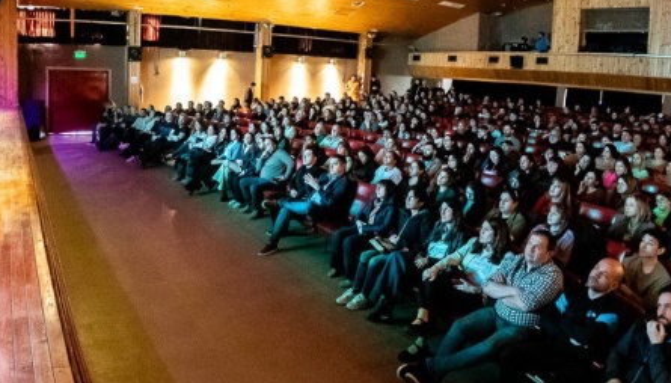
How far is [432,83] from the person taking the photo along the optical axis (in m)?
23.5

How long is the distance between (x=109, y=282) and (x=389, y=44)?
1973 cm

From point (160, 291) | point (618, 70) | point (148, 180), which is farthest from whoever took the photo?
point (618, 70)

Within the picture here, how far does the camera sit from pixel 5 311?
3192 millimetres

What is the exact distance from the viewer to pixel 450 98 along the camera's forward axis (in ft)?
64.8

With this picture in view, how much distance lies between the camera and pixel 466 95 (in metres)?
21.2

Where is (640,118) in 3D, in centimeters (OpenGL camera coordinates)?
(746, 182, -1511)

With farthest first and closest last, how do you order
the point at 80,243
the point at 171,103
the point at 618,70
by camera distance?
1. the point at 171,103
2. the point at 618,70
3. the point at 80,243

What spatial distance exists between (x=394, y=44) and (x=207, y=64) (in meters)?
7.93

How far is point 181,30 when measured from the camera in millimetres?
18650

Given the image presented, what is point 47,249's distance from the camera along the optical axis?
4359 mm

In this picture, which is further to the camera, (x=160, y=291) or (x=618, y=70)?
(x=618, y=70)

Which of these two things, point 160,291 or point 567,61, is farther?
point 567,61

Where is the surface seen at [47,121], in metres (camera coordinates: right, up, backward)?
(-8.14, 1.99, -16.98)

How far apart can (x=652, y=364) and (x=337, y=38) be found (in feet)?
66.7

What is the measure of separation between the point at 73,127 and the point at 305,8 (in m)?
7.70

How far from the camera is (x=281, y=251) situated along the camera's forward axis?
22.3 ft

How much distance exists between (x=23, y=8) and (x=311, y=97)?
1012 cm

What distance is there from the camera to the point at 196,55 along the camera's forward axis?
19155 millimetres

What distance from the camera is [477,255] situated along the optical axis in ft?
15.5

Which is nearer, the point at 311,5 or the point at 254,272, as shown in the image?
the point at 254,272

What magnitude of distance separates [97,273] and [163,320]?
142 centimetres

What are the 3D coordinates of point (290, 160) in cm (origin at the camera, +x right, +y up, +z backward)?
(-62, 43, -829)
